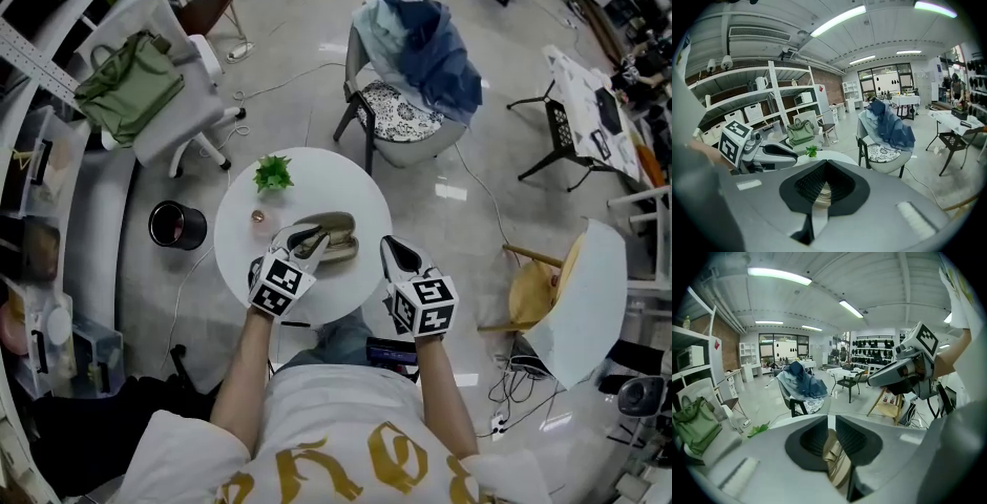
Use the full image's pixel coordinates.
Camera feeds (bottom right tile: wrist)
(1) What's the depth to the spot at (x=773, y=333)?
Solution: 337.0cm
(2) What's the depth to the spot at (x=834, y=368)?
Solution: 173.9cm
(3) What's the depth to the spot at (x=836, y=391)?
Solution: 203.6cm
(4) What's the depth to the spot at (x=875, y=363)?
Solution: 240.3cm
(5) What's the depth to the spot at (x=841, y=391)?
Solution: 200.9cm
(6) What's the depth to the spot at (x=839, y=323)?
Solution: 335.5cm
